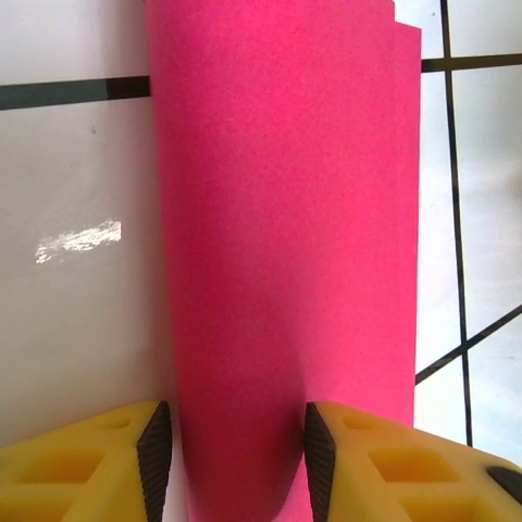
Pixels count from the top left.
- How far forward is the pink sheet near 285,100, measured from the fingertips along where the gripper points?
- 0.8 inches.
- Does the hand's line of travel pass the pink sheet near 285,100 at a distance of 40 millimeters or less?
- No.
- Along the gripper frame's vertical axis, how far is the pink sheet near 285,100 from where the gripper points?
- Up: 2.5 inches.
